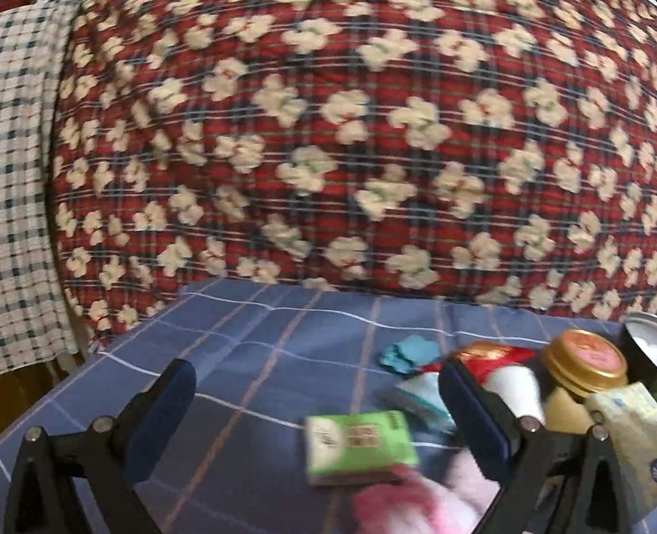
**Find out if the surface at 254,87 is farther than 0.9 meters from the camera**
no

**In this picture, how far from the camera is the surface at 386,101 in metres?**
0.334

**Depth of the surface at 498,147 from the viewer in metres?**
0.324

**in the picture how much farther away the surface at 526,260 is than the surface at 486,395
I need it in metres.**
0.296

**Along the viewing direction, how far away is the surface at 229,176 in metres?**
0.407

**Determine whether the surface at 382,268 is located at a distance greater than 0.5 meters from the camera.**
no

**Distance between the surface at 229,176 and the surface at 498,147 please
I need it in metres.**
0.388

